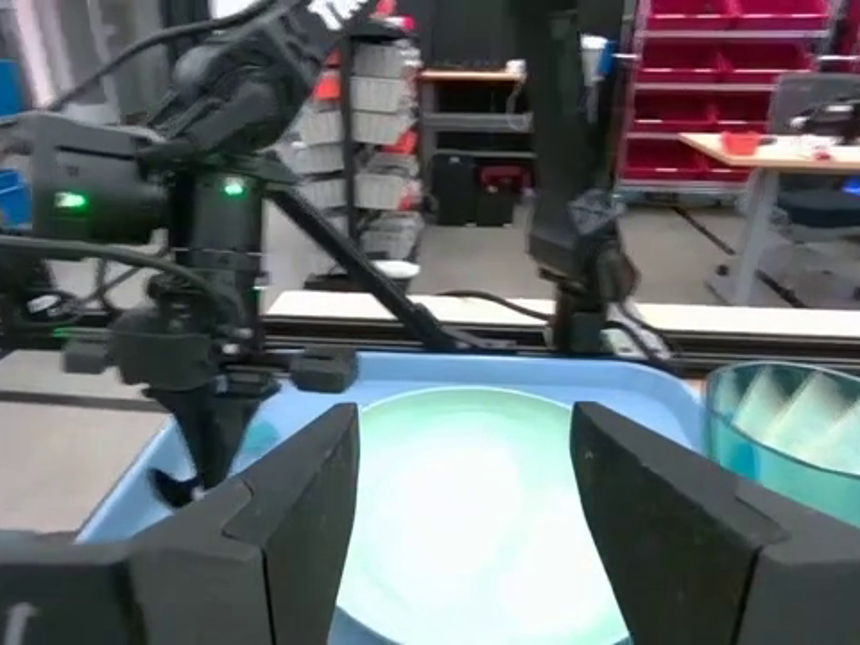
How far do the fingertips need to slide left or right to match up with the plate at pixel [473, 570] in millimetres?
30 millimeters right.
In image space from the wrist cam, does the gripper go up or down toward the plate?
Down.
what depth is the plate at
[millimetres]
Approximately 350 millimeters.
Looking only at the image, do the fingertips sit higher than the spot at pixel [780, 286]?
No.
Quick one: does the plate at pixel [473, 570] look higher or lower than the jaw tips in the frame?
Lower.
